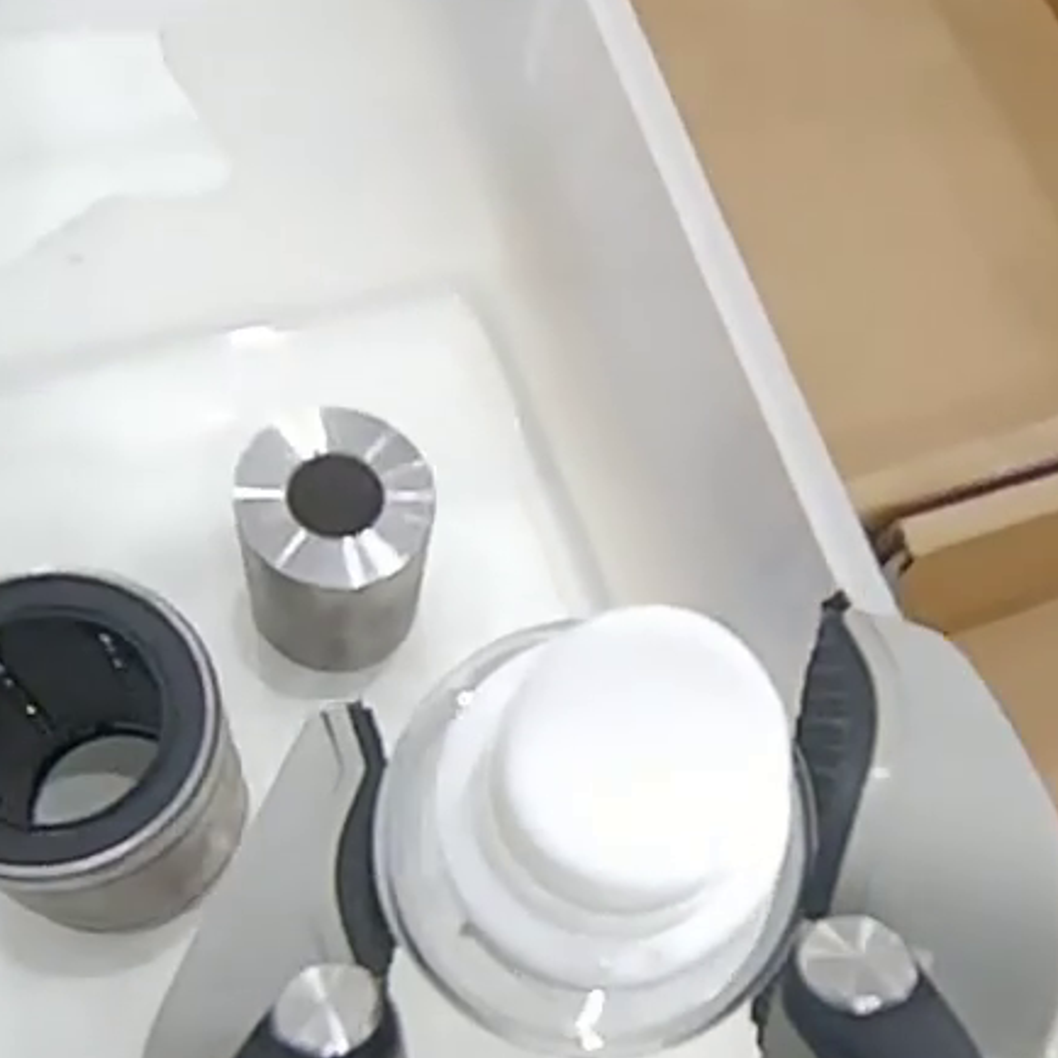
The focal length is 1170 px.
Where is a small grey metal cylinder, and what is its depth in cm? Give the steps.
Pixel: (330, 493)
Endpoints: (240, 539), (430, 539)
Size in pixels = 430 - 240 = 190 px
Actual size ≈ 3.5 cm
Depth = focal length * actual size / size in pixels = 1170 * 3.5 / 190 = 21.6 cm
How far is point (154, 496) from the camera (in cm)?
26.7
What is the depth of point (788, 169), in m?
0.332
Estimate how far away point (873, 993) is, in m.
0.087
